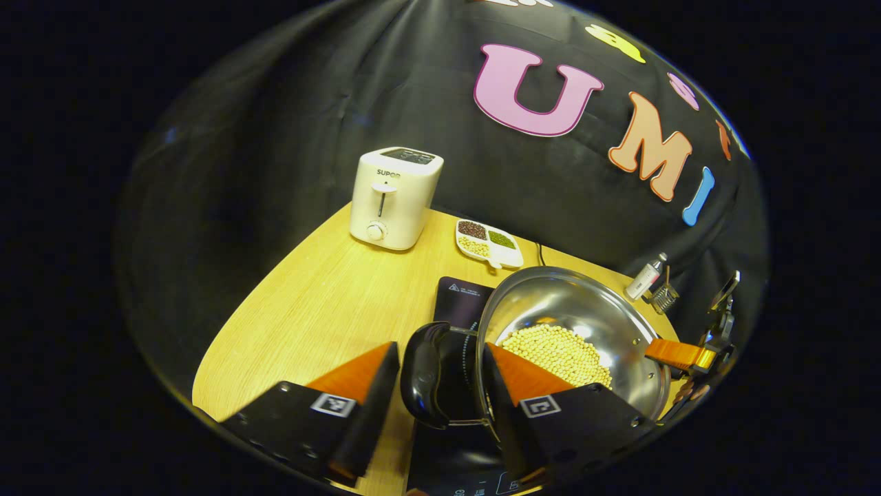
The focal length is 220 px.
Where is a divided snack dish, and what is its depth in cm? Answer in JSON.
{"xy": [489, 243], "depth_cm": 47.1}
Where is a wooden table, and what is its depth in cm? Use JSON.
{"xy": [324, 303], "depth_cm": 22.0}
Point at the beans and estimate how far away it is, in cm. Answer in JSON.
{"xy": [556, 353], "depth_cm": 19.4}
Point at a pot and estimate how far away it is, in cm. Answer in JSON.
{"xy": [592, 324], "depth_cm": 22.0}
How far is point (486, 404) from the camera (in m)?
0.085
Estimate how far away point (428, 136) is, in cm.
44.9
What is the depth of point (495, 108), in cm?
38.5
